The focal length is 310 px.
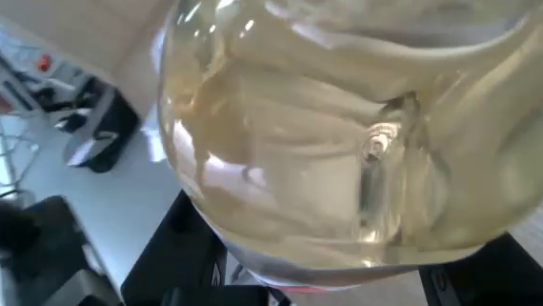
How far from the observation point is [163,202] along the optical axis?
1.480 metres

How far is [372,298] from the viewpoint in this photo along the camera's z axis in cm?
25.2

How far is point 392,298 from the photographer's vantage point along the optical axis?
24.3cm

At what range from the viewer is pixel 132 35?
2.311ft
